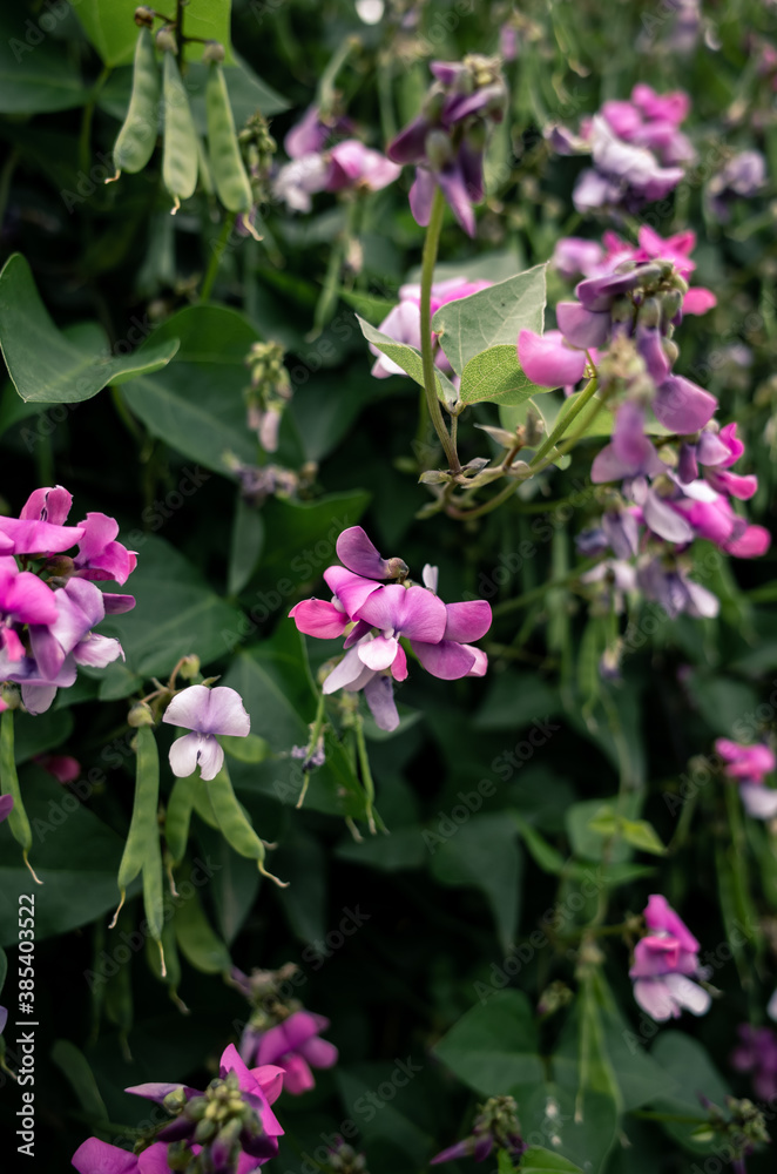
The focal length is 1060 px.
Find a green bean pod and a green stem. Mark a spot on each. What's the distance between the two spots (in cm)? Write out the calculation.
Green bean pod: pixel (141, 815), depth ≈ 33.7 cm
Green stem: pixel (426, 331), depth ≈ 29.7 cm
Offset in the image plane ≈ 17.0 cm
Depth offset = 33.7 − 29.7 = 4.0 cm
Distance = √(offset in the image plane² + depth offset²) = √(17.0² + 4.0²) = 17.5 cm
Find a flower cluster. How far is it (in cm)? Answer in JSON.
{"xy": [676, 403], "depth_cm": 29.1}
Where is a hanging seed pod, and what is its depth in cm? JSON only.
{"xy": [178, 137], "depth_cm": 38.0}
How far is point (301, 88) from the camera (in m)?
0.605
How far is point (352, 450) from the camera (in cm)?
52.7
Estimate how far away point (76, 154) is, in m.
0.469
